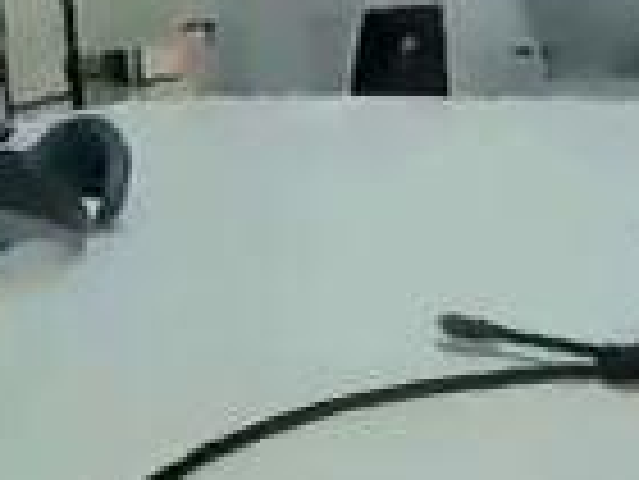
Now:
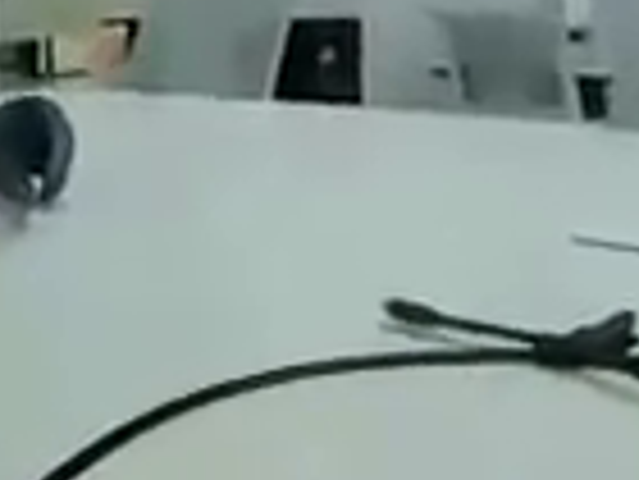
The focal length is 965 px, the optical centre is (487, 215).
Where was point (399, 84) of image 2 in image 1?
[485, 66]
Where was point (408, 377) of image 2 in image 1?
[460, 402]
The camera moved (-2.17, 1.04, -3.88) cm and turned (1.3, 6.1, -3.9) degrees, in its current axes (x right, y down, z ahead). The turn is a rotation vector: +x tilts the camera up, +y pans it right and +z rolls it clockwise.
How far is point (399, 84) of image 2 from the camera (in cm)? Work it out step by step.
Match in image 1: (485, 66)
Lens distortion: small
Without the rotation = (485, 66) rotated by (-1.3, -6.1, 3.9) degrees = (392, 84)
Disparity in x = 392 - 399 = -7 px, too small to triangulate
Depth by eye ≈ 332.8 cm
